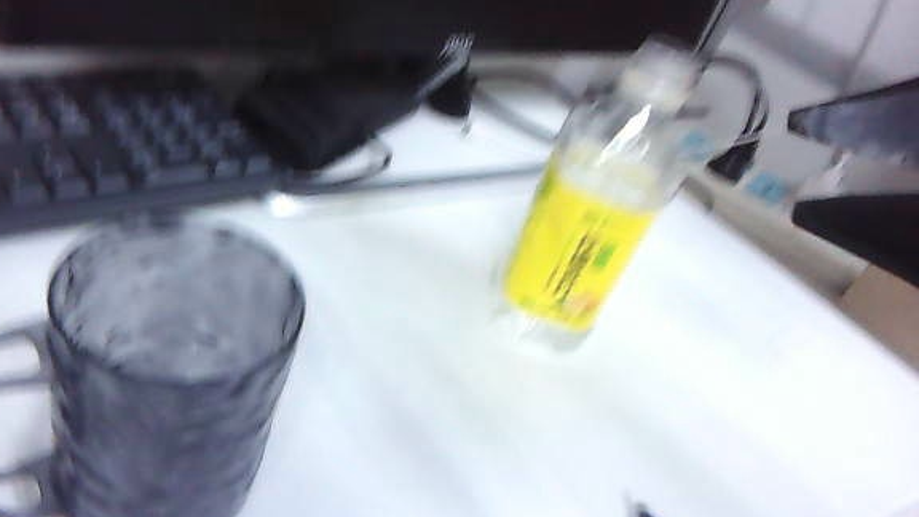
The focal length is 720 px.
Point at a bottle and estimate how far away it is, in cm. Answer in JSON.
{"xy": [616, 166], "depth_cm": 33.1}
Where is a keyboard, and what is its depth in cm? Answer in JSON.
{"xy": [19, 153], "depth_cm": 36.1}
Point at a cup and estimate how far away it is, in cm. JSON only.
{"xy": [165, 340], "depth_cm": 23.3}
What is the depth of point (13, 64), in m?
0.423
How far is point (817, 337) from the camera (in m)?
0.496
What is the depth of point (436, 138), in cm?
55.0
